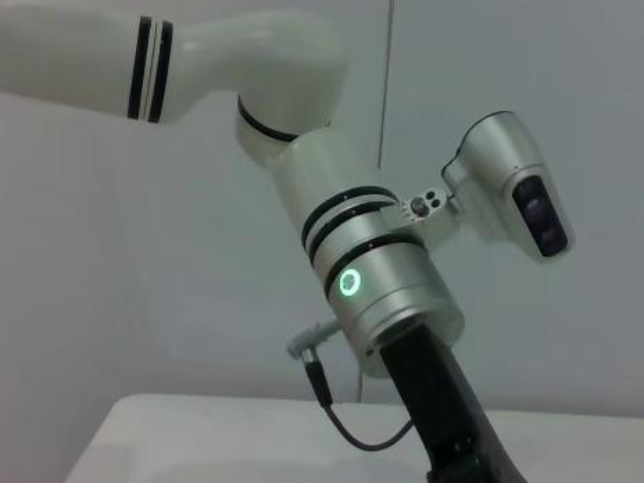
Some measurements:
Camera-to-pixel 6,10 range? Use inches. -> 17.2 inches
What's the range from the camera to pixel 225,272? Use inches. -> 31.8 inches
At what distance from the camera does pixel 170,75 appear? Use inches. -> 18.6 inches
